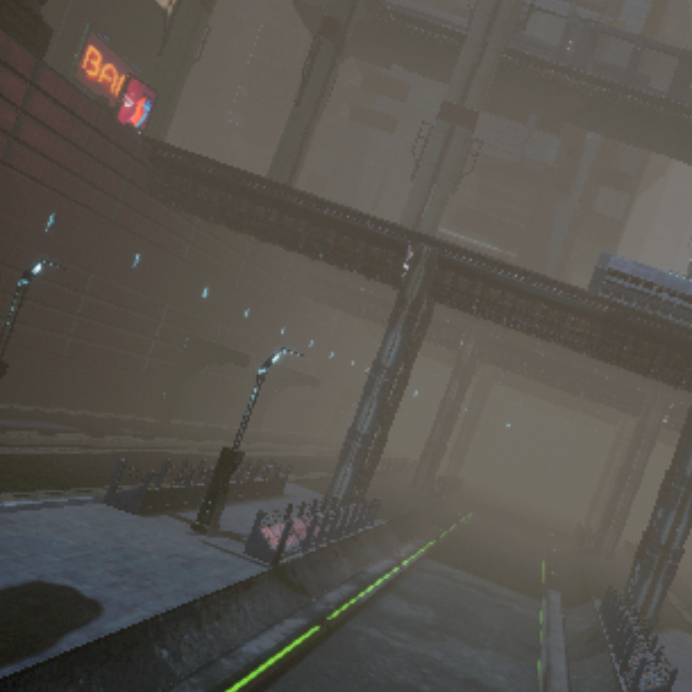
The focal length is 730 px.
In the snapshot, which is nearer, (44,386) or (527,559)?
(44,386)

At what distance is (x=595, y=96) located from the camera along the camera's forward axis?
142 feet

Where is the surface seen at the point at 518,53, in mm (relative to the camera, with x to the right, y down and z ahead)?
(10535, -16923, 44179)

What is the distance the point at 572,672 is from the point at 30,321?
24200 mm

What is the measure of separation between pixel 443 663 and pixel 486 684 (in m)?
1.34

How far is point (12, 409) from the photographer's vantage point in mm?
30838

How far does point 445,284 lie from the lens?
1207 inches

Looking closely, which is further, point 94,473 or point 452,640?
point 94,473

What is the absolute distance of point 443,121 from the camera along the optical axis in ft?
141

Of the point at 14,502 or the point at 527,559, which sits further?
the point at 527,559

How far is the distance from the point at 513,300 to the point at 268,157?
49.1 meters

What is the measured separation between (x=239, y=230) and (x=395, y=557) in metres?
16.8

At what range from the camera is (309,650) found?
686 inches

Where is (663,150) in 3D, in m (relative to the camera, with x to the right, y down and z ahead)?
(20.40, -12.37, 45.19)

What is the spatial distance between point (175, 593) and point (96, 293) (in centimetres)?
2130

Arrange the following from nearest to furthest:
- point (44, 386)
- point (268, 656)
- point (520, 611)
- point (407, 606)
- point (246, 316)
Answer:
point (268, 656)
point (407, 606)
point (520, 611)
point (44, 386)
point (246, 316)

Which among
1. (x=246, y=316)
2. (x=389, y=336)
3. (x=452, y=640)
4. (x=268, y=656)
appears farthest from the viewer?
(x=246, y=316)

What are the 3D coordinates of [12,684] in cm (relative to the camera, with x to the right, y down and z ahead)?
(-448, 474, 1065)

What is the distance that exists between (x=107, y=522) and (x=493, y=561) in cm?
2422

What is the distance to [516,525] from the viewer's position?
55.5m

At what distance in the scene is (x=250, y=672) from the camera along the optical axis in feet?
45.2

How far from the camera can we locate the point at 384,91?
63.6 m

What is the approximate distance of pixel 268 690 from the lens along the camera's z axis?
47.9ft
